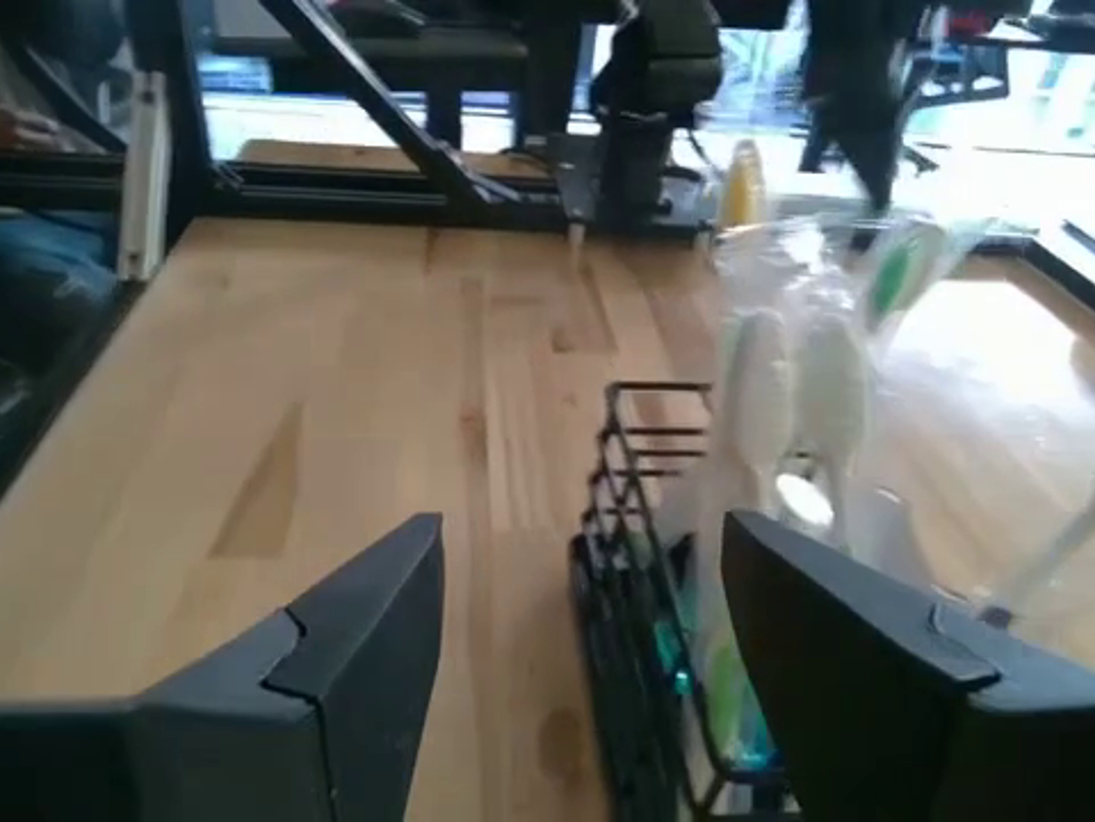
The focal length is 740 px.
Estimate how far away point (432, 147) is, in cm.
57.8
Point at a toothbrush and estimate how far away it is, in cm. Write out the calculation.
Position in the image: (833, 368)
Endpoints: (801, 431), (863, 431)
Apparent span = 863 - 801 = 62 px
Actual span ≈ 1.4 cm
Distance = focal length × actual span / apparent span = 740 × 1.4 / 62 = 16.7 cm
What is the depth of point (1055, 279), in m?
0.63
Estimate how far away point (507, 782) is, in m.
0.26
